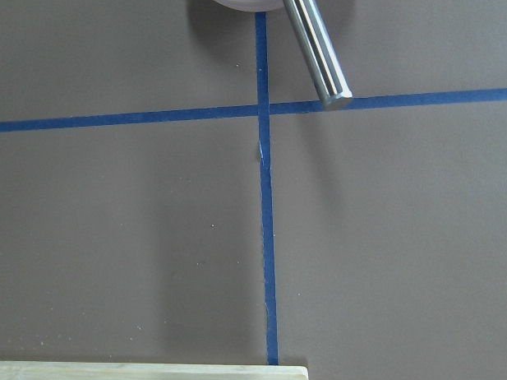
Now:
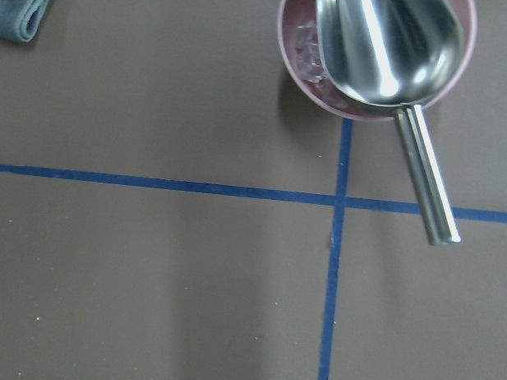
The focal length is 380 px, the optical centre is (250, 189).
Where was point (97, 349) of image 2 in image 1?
[43, 299]
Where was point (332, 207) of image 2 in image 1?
[256, 117]
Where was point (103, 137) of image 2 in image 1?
[19, 83]
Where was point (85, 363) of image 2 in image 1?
[33, 315]
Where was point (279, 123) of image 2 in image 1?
[191, 39]
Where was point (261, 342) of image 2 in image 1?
[204, 267]
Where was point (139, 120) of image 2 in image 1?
[51, 60]
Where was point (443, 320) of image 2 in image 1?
[385, 216]
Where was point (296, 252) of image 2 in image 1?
[226, 169]
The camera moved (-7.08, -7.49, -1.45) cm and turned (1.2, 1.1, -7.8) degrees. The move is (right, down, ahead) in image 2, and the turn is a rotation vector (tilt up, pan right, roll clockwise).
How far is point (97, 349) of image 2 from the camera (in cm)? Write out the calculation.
In image 1: (43, 299)
Lens distortion: small
Corrected for the turn = (43, 299) rotated by (-1.2, -1.1, 7.8) degrees = (18, 279)
Parallax in x = 18 - 97 = -79 px
Pixels from centre = 18 - 250 = -232 px
Depth = (focal length * move right - pixels from centre * move ahead) / parallax = (380 * (-7.08) - (-232) * (-1.45)) / (-79) = (-2690.4 - 336.4) / (-79) = -3026.8 / (-79) = 38.3 cm
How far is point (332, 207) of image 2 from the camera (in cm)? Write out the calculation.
In image 1: (256, 117)
Lens distortion: small
Corrected for the turn = (256, 117) rotated by (-1.2, -1.1, 7.8) degrees = (258, 126)
Parallax in y = 126 - 207 = -81 px
Pixels from centre = 126 - 189 = -63 px
Depth = (focal length * move down - pixels from centre * move ahead) / parallax = (380 * (-7.49) - (-63) * (-1.45)) / (-81) = (-2846.2 - 91.35) / (-81) = -2937.55 / (-81) = 36.3 cm
